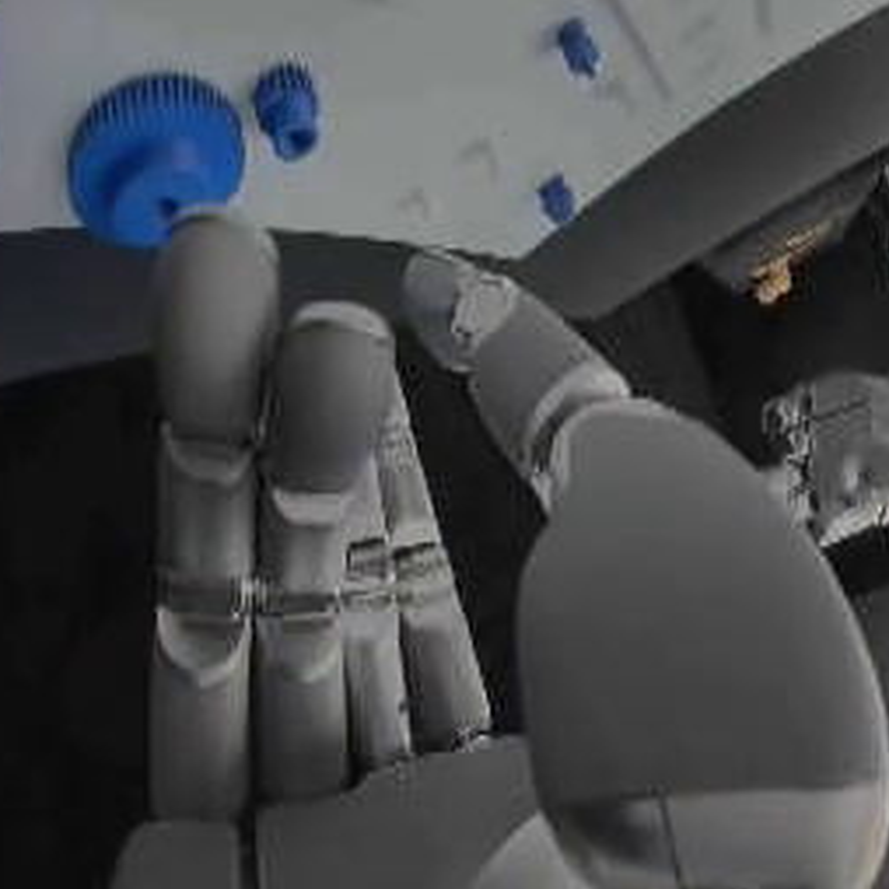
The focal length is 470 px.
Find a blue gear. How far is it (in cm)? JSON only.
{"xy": [145, 159], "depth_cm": 10.6}
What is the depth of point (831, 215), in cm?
126.4
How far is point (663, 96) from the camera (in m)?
0.231
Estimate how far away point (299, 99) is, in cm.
12.3
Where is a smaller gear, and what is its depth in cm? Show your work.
Pixel: (285, 106)
Endpoints: (287, 64), (287, 159)
Apparent span = 159 - 64 = 95 px
Physical span ≈ 2.7 cm
Distance = focal length · physical span / apparent span = 470 · 2.7 / 95 = 13.4 cm
